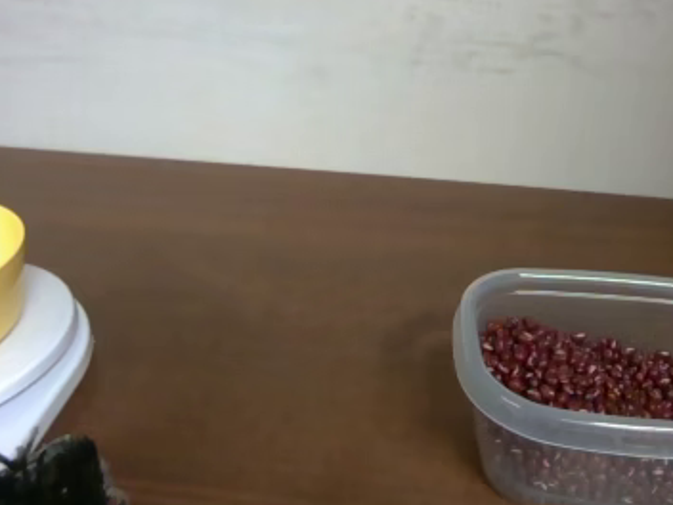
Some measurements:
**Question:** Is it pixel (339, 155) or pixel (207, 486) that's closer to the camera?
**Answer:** pixel (207, 486)

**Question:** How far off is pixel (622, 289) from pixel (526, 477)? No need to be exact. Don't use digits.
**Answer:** twelve centimetres

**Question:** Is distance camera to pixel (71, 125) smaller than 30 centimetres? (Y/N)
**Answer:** N

